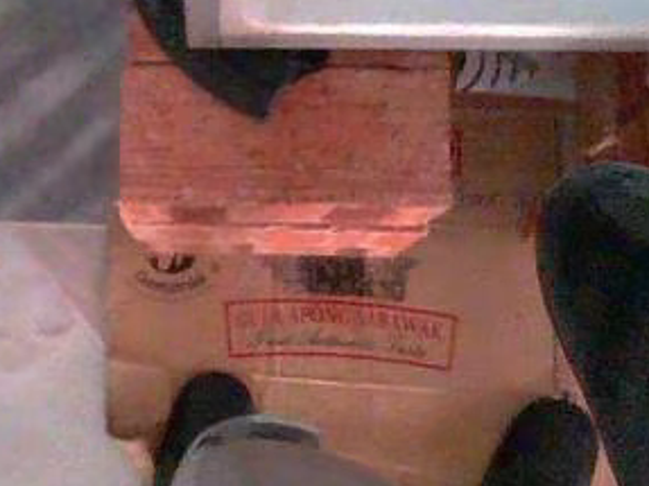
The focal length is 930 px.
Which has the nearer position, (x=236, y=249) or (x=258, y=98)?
(x=258, y=98)

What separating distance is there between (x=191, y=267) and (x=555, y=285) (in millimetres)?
610

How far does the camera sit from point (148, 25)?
536 mm

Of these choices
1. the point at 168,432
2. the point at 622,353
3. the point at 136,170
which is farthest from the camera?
the point at 168,432

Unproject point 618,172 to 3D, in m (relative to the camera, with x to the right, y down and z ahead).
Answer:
(0.032, -0.008, 0.107)

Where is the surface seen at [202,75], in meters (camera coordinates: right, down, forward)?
(-0.072, -0.098, 0.533)

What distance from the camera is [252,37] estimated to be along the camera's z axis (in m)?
0.514

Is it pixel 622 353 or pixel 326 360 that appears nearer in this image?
pixel 622 353

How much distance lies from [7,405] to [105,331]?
8.9 centimetres

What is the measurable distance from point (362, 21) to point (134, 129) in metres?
0.147

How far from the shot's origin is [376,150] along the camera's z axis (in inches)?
21.60

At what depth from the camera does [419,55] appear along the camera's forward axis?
0.561 meters

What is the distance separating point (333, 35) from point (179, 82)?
0.098 m

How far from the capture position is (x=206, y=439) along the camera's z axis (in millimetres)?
476

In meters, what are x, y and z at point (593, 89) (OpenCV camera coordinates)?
(0.201, -0.117, 0.725)

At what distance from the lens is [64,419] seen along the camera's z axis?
26.52 inches

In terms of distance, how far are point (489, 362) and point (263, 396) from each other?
0.557 feet

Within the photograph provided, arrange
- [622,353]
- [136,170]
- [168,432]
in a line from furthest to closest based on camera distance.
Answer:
[168,432] → [136,170] → [622,353]

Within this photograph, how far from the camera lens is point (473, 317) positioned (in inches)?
28.46

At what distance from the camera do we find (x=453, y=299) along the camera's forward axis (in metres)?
0.724

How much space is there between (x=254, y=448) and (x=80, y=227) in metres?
0.391

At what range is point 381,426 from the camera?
700 millimetres
